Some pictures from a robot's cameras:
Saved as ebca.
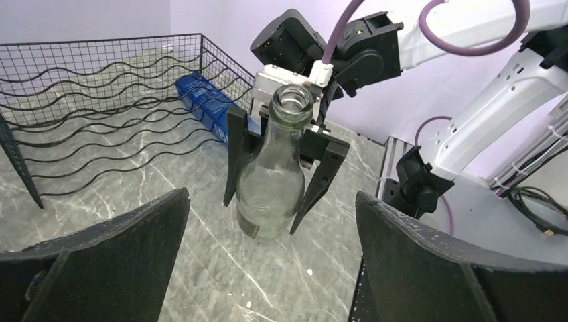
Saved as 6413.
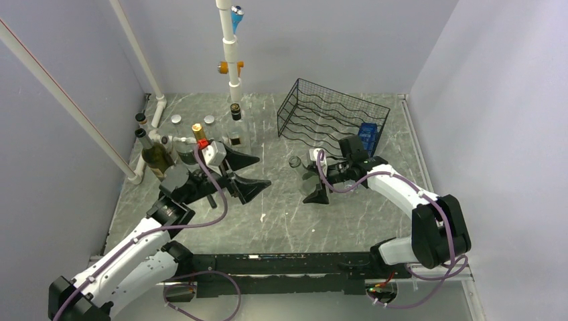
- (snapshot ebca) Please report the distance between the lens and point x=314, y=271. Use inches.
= 17.6
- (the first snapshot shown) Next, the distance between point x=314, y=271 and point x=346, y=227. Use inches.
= 4.5
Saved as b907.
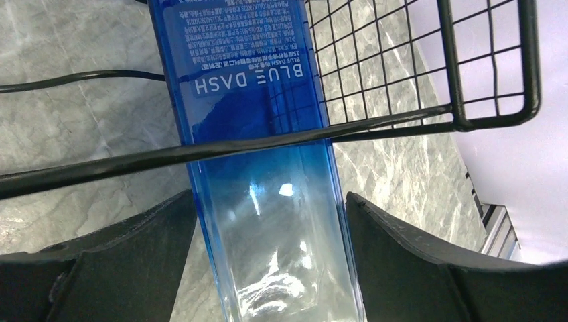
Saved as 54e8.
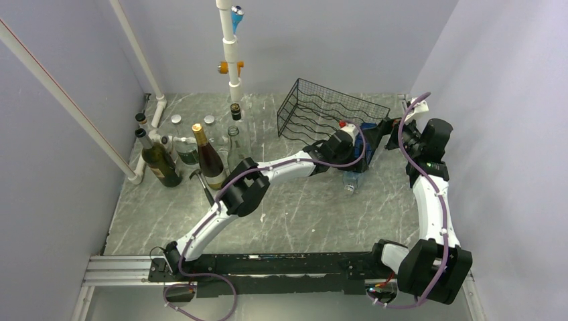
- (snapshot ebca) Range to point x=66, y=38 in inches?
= 23.3
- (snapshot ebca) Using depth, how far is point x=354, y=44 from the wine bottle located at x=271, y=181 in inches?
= 6.9
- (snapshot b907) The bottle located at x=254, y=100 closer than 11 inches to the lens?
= yes
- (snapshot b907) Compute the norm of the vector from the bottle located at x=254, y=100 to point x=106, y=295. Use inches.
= 3.0
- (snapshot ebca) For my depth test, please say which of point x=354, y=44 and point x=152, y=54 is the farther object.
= point x=152, y=54
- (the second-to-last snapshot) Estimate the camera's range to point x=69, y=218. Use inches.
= 5.5
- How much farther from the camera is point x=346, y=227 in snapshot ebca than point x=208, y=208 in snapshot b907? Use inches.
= 16.3
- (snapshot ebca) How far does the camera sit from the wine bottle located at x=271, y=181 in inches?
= 11.2
